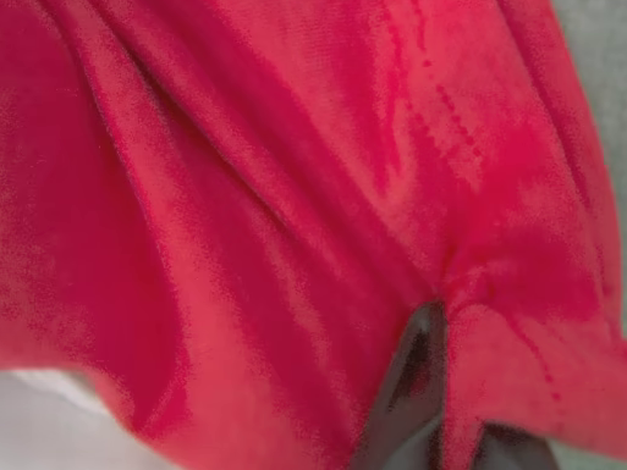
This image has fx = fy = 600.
Operator: Would the point at 418,22 be more than 20 cm from the camera in this shot?
Robot: Nope.
Operator: At what distance from the camera does the point at 281,143 appear (cm)? Leave out the unit.
Robot: 10.9
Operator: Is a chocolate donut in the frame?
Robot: Nope.
